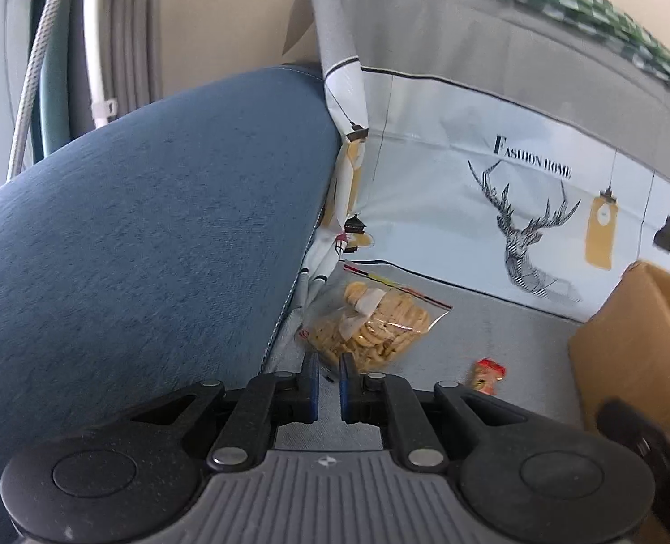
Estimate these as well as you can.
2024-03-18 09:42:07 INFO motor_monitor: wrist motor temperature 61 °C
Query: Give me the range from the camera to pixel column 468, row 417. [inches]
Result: 2.8 inches
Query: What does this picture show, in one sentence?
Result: It shows a robotic gripper in front of a grey surface holding a couple of packaged items, next to blue upholstery and a printed cloth.
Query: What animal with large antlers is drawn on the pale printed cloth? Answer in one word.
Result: Deer
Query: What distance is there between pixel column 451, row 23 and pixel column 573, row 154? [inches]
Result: 10.1 inches
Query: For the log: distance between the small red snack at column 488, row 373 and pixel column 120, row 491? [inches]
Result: 10.9 inches
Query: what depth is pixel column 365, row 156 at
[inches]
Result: 16.9 inches
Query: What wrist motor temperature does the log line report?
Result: 61 °C
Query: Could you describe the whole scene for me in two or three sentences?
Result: A dark two-fingered gripper reaches toward a grey surface beside a rounded blue upholstered piece of furniture. A clear bag of light brown pieces and a small red packet lie on the surface, with a brown box at the right edge. Behind them hangs a pale printed cloth with a deer design.
